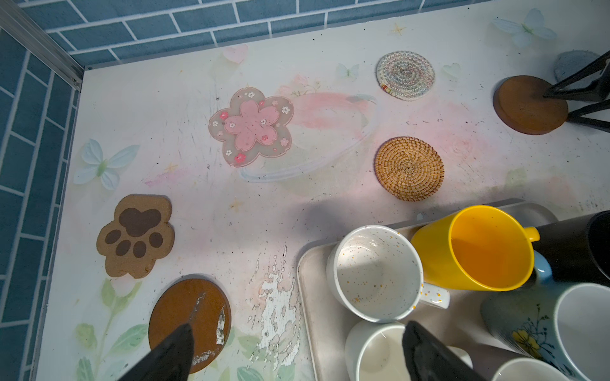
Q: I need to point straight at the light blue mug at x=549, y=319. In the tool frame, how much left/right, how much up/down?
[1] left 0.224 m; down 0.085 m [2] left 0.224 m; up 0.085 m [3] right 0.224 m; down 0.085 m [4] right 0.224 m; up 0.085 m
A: 3
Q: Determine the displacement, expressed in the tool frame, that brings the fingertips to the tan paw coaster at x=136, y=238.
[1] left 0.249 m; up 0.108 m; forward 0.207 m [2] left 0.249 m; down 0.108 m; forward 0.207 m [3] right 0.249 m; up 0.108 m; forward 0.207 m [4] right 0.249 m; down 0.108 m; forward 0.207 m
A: 2
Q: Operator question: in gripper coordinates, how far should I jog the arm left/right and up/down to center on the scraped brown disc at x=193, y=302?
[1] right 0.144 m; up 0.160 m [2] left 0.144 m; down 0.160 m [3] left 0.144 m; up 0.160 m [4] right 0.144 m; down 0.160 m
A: 2
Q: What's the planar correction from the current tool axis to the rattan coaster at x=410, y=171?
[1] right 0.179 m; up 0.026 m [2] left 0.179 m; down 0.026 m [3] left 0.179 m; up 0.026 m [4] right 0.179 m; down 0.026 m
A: 4
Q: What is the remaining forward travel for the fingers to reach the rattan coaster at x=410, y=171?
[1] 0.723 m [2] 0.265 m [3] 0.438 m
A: 2
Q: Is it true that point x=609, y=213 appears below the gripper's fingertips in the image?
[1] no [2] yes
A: 1
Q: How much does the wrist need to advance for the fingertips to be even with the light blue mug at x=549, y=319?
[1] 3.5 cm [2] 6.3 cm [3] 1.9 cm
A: 2
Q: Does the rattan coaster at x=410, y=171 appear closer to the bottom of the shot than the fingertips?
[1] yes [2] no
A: 2
